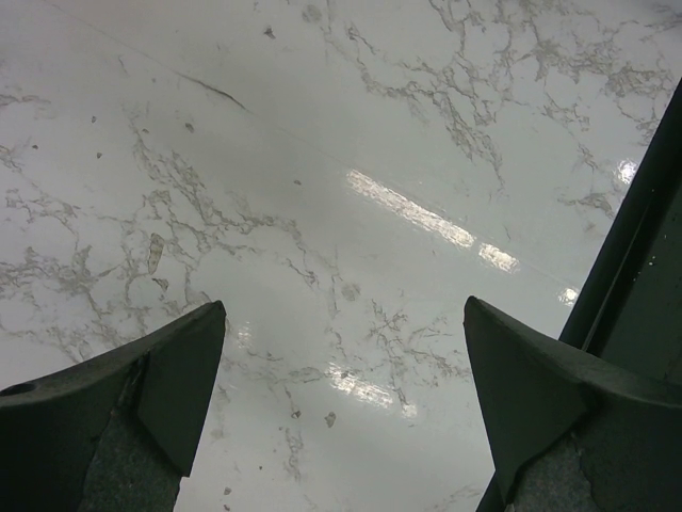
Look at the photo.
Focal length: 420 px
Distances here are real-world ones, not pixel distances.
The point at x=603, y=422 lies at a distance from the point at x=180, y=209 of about 27 cm.
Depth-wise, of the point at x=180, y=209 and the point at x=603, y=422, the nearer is the point at x=603, y=422.
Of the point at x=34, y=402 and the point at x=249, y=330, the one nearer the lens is the point at x=34, y=402.
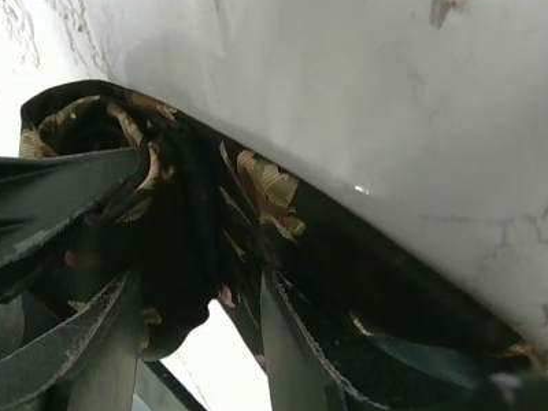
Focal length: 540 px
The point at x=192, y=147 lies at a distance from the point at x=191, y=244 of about 3 cm.
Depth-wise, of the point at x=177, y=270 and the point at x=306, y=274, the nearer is the point at x=306, y=274.
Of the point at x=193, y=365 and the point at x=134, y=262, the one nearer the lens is the point at x=134, y=262.
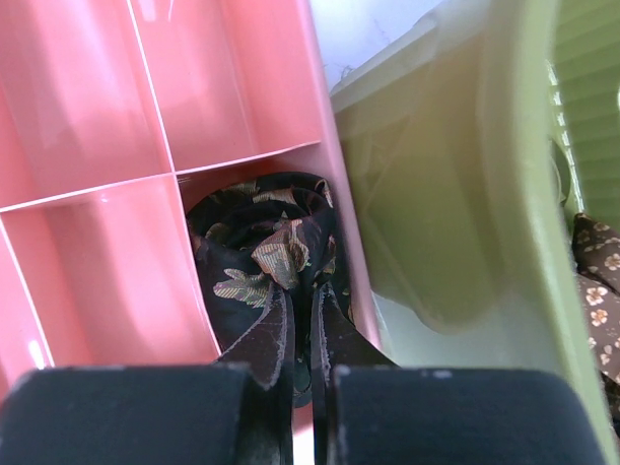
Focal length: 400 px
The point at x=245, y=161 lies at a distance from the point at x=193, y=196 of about 5 cm.
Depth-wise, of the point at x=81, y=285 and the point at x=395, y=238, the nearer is the point at x=395, y=238.
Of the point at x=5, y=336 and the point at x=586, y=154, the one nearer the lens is the point at x=5, y=336.
